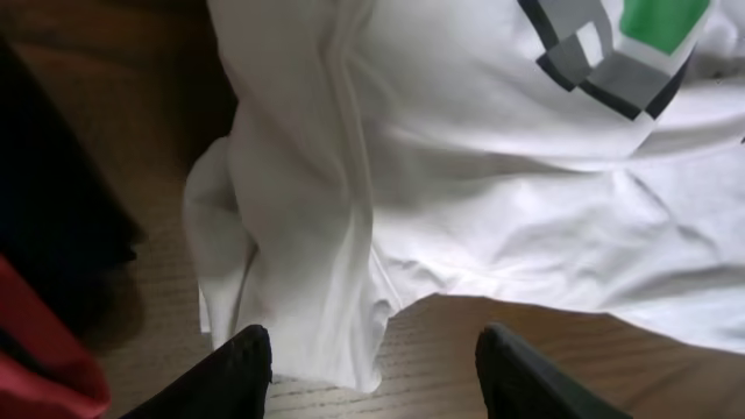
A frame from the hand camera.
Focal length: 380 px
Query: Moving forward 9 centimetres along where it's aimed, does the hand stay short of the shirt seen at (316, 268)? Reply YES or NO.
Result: NO.
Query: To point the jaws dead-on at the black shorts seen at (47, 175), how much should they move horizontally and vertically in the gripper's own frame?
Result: Move 10.4 centimetres to the left and 2.9 centimetres up.
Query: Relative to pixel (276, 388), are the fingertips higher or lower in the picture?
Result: In the picture, the fingertips appear higher than pixel (276, 388).
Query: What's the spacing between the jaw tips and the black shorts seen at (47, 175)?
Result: I estimate 11.6 centimetres.
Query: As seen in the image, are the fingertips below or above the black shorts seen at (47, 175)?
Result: The fingertips appear below the black shorts seen at (47, 175) in the image.
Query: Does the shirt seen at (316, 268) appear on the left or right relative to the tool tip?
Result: Left, as far as I can tell.
